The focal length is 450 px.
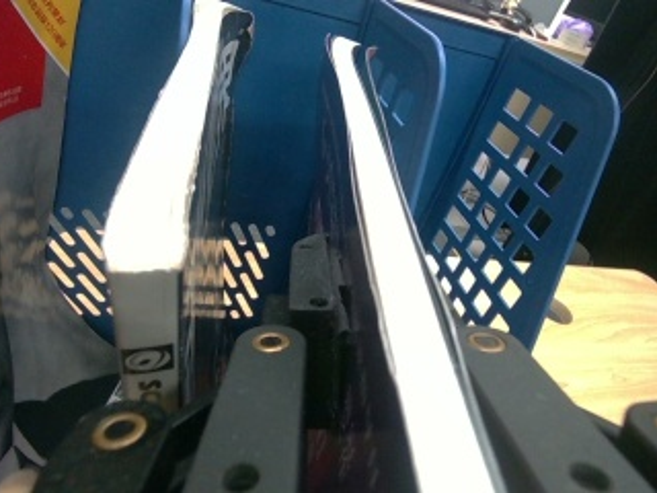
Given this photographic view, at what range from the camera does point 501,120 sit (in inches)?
9.46

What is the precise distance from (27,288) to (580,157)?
0.27m

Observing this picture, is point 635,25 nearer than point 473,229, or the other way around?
point 473,229

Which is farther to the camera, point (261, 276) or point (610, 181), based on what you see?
point (610, 181)

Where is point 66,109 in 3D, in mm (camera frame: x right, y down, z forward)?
(-122, -64, 201)

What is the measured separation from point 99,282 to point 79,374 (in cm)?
5.6

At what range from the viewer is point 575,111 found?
0.651 ft

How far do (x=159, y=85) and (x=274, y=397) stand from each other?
7.38 inches

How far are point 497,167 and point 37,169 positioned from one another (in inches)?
9.09

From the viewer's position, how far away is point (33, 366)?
22.4 centimetres

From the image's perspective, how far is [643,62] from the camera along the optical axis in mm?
1317

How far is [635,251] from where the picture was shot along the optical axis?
1562 mm

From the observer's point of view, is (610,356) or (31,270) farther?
(610,356)

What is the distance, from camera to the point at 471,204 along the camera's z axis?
0.27 m

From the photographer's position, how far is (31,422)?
218 millimetres

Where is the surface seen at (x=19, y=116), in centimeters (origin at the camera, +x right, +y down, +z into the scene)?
(-12.8, -5.4, 17.7)

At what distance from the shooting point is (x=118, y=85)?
0.20 m
